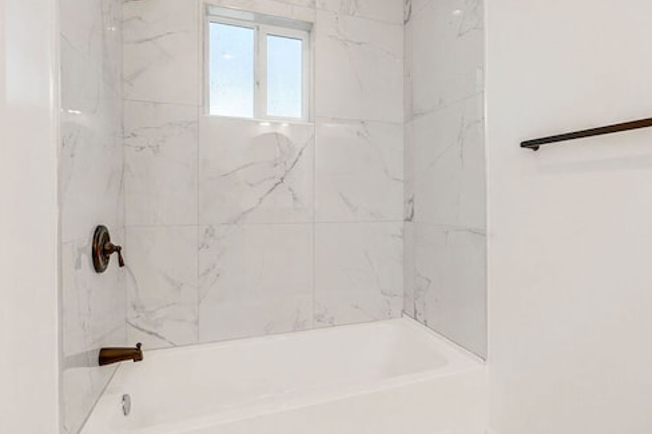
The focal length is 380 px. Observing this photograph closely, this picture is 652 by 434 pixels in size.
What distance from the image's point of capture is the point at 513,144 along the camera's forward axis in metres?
1.42

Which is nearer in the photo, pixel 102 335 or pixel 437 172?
pixel 102 335

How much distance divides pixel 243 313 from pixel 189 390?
40 cm

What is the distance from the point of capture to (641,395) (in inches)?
38.8

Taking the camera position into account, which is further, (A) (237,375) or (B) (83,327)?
(A) (237,375)

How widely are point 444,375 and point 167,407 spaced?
1214 millimetres

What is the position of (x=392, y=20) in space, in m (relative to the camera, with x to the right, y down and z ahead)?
(0.39, -1.15, 2.14)

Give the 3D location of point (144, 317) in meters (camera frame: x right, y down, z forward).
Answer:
(-0.83, 0.46, 1.88)

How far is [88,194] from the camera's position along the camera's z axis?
134 centimetres

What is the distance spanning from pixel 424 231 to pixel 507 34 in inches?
40.7

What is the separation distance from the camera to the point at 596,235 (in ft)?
3.56

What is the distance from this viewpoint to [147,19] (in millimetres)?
1786

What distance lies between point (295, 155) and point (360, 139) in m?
0.38

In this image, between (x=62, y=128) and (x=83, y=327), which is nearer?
(x=62, y=128)

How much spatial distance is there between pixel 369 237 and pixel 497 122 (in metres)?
0.96

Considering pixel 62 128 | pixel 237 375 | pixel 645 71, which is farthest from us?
pixel 237 375

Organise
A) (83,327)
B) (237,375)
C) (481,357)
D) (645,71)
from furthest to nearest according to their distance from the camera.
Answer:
(237,375)
(481,357)
(83,327)
(645,71)

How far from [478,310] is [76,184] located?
5.15ft

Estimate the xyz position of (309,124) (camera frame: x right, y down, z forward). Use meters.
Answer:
(-0.08, -0.50, 2.03)

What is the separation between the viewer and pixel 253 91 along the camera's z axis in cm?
207

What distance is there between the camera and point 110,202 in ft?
5.21

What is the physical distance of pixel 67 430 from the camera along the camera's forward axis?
120 cm

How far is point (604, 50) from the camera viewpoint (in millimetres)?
1035
